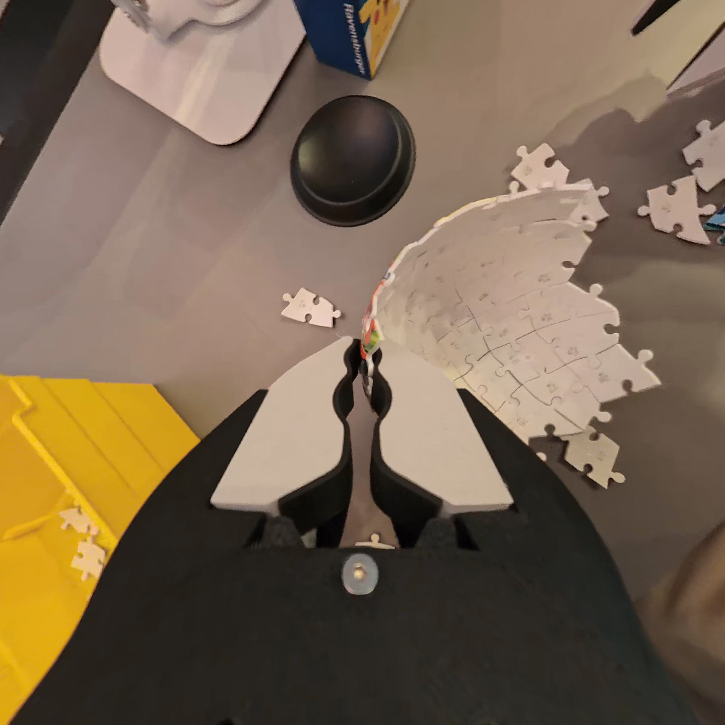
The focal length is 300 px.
Query: Estimate the real-world distance between the ball shell located at (522,313) and the yellow bin located at (59,471). (in centimeters)
Result: approx. 25.0 cm
Query: Estimate the distance that separates pixel (57,195) and pixel (673,287). (in centimeters)
Result: approx. 47.9 cm
Query: How far do you reckon pixel (48,543) is from pixel (676,463)? (in centimeters)
Result: approx. 48.7 cm
Query: Is the ball shell located at (522,313) or pixel (124,366) the nearer one?
Result: the ball shell located at (522,313)
Query: Judge whether pixel (48,543) lies more than 50 cm away from the camera.
Result: no
Query: Is the distance from the camera to the yellow bin located at (59,471) smaller than the distance from the camera to pixel (31,71)?
Result: yes
